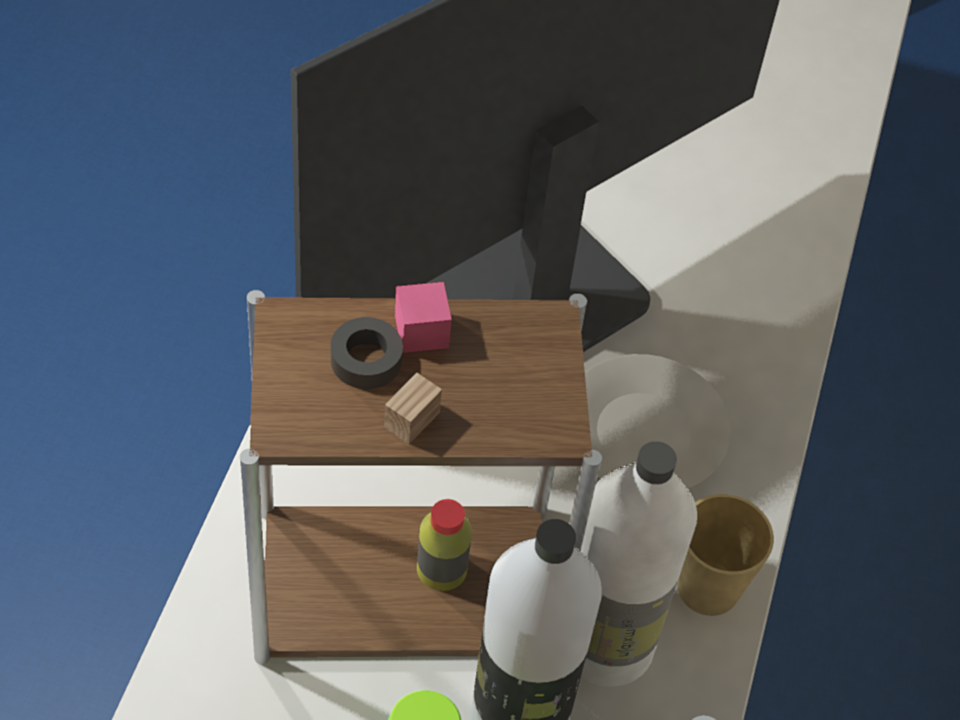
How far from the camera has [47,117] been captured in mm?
2899

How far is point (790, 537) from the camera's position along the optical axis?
2524 millimetres

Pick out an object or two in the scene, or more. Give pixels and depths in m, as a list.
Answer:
- monitor (502, 142): 1.598 m

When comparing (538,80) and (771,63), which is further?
(771,63)

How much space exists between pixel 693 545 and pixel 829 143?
592 mm

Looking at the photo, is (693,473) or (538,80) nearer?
(538,80)

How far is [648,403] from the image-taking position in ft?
5.86

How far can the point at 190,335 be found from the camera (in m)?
2.66

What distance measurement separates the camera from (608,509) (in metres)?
1.42

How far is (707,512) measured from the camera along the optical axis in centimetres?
162.5

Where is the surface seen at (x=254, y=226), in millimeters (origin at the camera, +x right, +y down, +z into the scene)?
(-354, -209, 2793)

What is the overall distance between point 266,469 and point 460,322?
293 millimetres

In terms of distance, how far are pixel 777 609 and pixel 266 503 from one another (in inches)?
40.31

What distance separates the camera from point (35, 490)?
2.48 metres

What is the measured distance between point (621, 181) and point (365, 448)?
2.363 feet

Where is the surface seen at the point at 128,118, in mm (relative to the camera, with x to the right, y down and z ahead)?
(-575, -395, 2910)

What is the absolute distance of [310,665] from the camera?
62.79 inches

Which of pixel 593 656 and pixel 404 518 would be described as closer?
pixel 593 656
